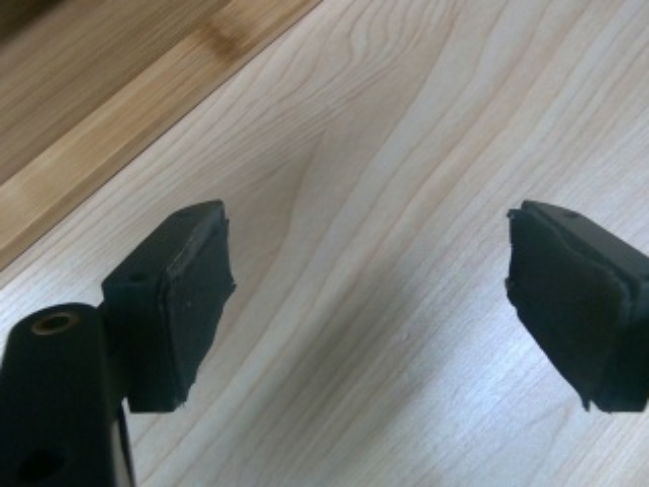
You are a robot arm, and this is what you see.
Distance from camera: which is greater, the spot at pixel (641, 295) or the spot at pixel (349, 181)?

the spot at pixel (349, 181)

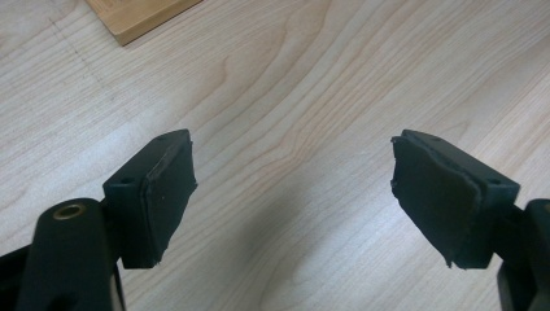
Distance from camera: which is greater, the spot at pixel (14, 162) or the spot at pixel (160, 211)?

the spot at pixel (14, 162)

